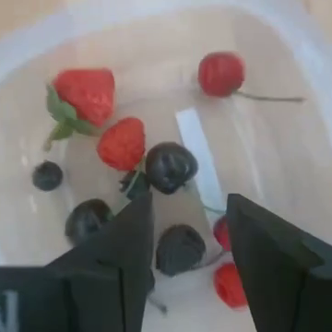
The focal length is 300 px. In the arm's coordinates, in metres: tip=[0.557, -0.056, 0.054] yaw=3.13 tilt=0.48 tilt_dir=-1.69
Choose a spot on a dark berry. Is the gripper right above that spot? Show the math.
Dark berry: at (180, 248)
Spot straight below the gripper: (176, 212)
Error right in the picture ≈ 0.001 m
Error up in the picture ≈ -0.017 m
Picture right, in the arm's axes = (cos(yaw), sin(yaw)) = (cos(3.13), sin(3.13)) = (-1.000, 0.012)
Picture up, in the arm's axes = (-sin(yaw), cos(yaw)) = (-0.012, -1.000)
Move = error right × picture right + error up × picture up = 0.001 × (-1.000, 0.012) + (-0.017) × (-0.012, -1.000) = (-0.001, 0.017) m
Goal = tip + move = (0.557, -0.056) + (-0.001, 0.017) = (0.556, -0.039) m
Length of the move = √((-0.001)² + 0.017²) = 0.017 m
Lined up (within 0.02 m)? 0.017 < 0.02, so yes
